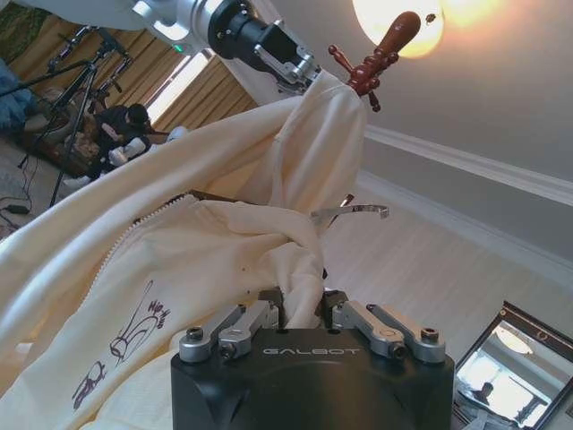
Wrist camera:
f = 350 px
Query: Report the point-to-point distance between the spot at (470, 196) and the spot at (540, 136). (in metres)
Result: Around 1.14 m
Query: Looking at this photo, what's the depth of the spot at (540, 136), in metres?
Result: Around 2.34 m
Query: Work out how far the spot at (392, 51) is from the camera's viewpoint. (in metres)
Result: Around 1.11 m
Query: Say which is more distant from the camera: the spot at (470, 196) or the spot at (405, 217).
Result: The spot at (405, 217)
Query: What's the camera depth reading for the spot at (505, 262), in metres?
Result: Around 3.44 m
